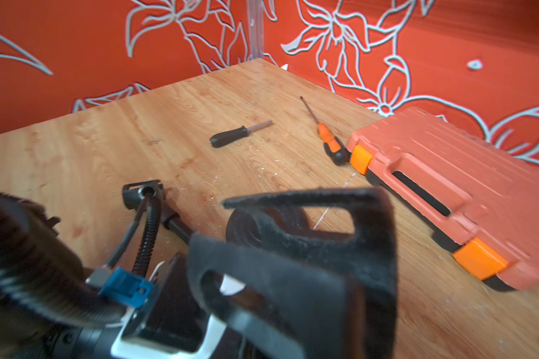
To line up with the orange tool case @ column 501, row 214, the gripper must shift right.
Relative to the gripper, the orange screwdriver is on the right.
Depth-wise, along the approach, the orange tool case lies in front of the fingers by one hundred forty-one millimetres.
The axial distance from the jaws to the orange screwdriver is two hundred eighty-three millimetres.
